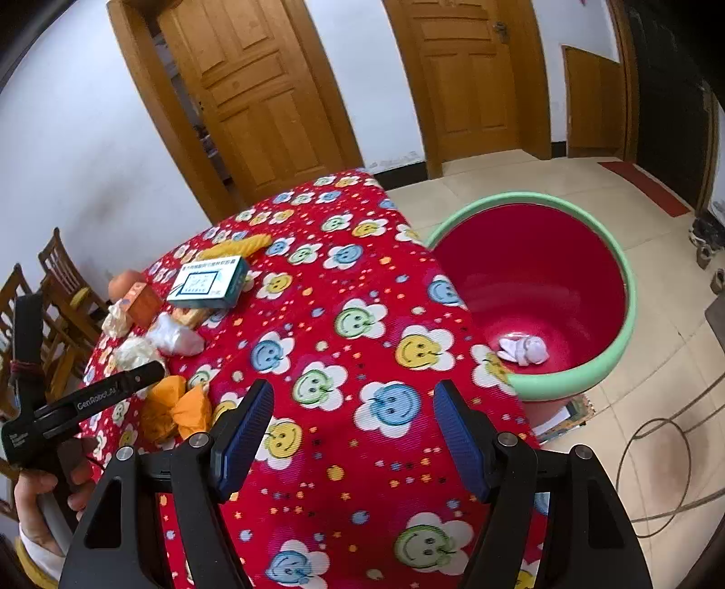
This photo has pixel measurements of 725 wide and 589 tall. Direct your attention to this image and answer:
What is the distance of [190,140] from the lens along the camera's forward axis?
3.903 feet

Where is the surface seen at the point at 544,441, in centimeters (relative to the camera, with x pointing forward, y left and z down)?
(32.7, -29.1, 20.2)

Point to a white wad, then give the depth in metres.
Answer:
(523, 349), 0.374 metres

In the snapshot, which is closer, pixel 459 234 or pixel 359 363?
pixel 359 363

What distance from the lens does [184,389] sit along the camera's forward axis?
190 millimetres

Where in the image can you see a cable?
(689, 470)

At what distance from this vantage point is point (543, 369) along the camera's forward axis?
361 millimetres

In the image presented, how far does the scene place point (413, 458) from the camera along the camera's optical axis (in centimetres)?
13.2

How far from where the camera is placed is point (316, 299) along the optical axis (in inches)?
9.28

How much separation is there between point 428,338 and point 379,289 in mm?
61

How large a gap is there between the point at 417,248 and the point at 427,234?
3.240 ft

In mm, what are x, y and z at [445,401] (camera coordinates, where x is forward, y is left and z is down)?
(98, -34, 34)

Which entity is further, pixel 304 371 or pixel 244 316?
pixel 244 316

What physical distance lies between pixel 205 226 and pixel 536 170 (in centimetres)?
209.7

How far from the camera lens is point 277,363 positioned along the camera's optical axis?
7.98 inches

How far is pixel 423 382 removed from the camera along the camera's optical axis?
0.524 ft

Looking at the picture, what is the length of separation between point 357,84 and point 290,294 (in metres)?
1.367

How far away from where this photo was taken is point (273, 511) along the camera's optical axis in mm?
128

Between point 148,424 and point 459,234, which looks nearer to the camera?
point 148,424
